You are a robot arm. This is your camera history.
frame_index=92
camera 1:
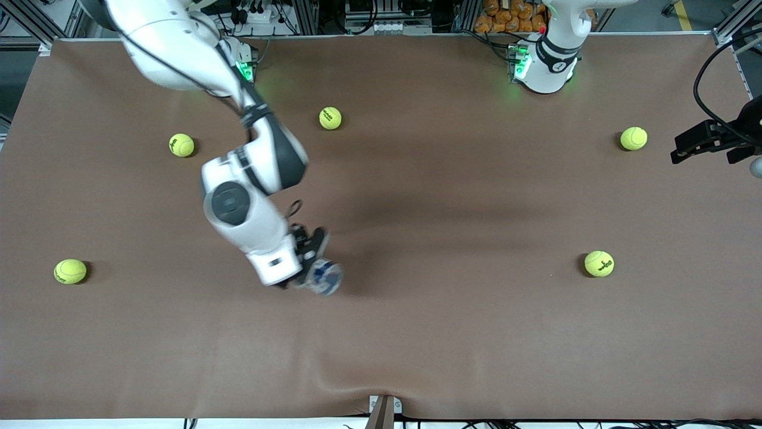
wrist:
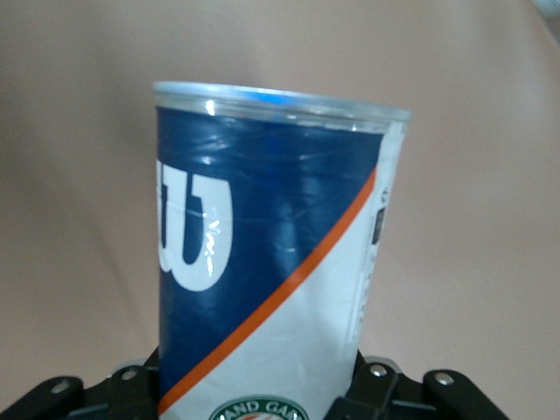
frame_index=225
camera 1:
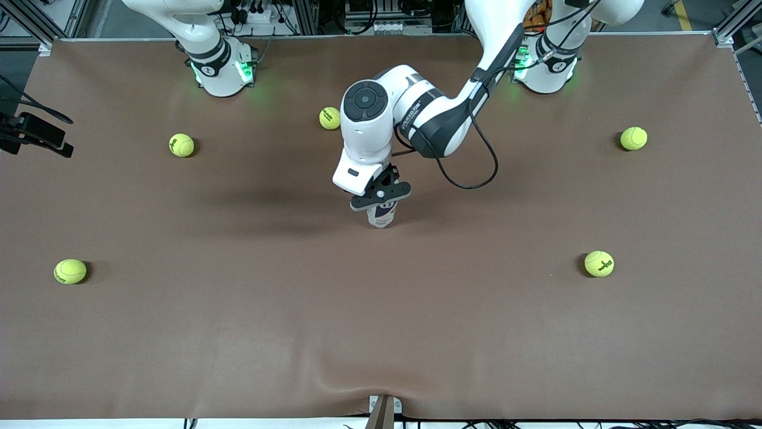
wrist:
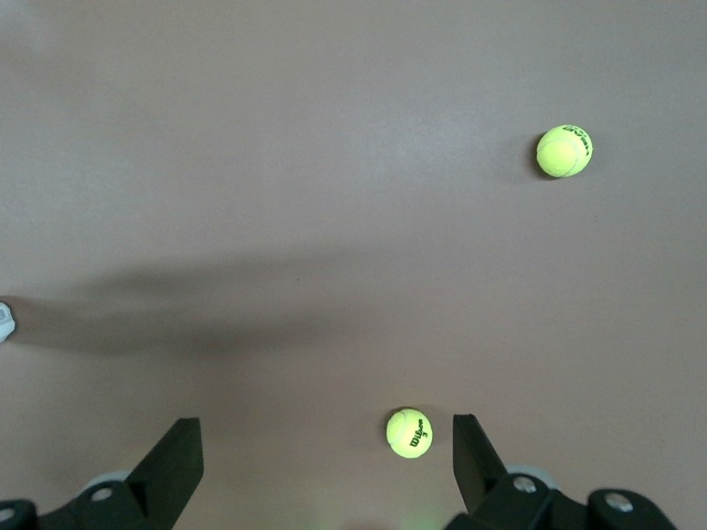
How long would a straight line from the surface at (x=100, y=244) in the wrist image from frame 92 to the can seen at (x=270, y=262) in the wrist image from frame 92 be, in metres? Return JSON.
{"estimate_m": 0.268}
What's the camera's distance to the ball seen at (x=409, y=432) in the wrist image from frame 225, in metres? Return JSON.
{"estimate_m": 0.618}
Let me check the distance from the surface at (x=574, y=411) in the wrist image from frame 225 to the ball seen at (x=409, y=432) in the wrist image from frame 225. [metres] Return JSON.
{"estimate_m": 0.270}
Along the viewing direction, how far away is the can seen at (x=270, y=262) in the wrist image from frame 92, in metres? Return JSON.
{"estimate_m": 0.091}
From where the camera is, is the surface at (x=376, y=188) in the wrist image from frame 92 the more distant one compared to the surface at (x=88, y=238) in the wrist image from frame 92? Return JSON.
{"estimate": false}
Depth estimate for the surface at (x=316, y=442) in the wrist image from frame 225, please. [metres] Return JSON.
{"estimate_m": 0.681}
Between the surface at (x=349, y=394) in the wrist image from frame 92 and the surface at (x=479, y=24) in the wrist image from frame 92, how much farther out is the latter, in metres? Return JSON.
{"estimate_m": 0.205}
